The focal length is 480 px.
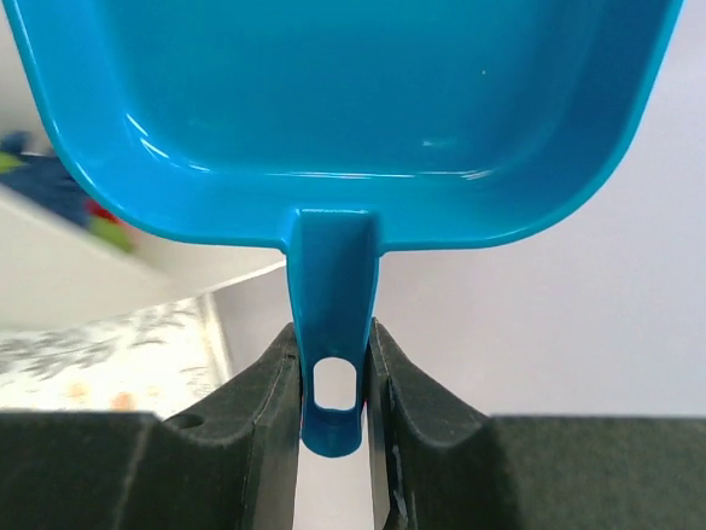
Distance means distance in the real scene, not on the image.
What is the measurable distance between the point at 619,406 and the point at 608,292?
0.072m

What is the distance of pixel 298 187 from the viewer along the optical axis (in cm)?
11.7

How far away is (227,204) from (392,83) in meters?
0.048

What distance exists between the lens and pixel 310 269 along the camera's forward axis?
0.112 meters

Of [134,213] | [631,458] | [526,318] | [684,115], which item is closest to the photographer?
[631,458]

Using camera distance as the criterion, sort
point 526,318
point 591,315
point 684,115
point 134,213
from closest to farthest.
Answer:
point 134,213, point 684,115, point 591,315, point 526,318

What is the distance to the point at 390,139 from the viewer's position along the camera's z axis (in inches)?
4.64

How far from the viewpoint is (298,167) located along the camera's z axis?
0.394 ft

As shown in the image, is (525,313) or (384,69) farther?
(525,313)

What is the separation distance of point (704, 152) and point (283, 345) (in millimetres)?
260

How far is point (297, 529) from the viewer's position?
484mm

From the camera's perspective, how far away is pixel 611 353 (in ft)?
0.970

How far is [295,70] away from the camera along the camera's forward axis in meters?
0.109

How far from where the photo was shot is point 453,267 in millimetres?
354

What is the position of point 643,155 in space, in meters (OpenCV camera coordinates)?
(0.166, -0.063, 0.274)

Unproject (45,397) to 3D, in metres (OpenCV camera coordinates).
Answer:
(-0.240, 0.104, 0.358)

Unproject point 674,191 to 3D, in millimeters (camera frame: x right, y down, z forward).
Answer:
(179, -41, 267)

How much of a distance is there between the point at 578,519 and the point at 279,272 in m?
0.446

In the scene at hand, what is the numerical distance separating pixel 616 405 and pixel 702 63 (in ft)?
0.655

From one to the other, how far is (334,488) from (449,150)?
41.8 cm

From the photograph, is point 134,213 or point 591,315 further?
point 591,315

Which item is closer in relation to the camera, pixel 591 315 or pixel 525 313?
pixel 591 315

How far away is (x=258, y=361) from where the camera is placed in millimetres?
108
